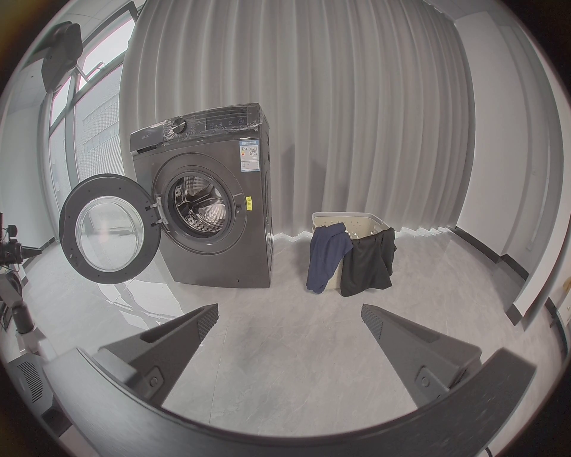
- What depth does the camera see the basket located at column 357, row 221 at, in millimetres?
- 856 millimetres
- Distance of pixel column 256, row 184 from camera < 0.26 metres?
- No
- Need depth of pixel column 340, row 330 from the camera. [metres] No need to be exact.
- 0.57 metres
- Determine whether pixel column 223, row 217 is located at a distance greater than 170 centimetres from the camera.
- No
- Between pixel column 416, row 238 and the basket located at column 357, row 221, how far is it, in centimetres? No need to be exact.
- 95 centimetres
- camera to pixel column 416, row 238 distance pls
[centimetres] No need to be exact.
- 123 centimetres
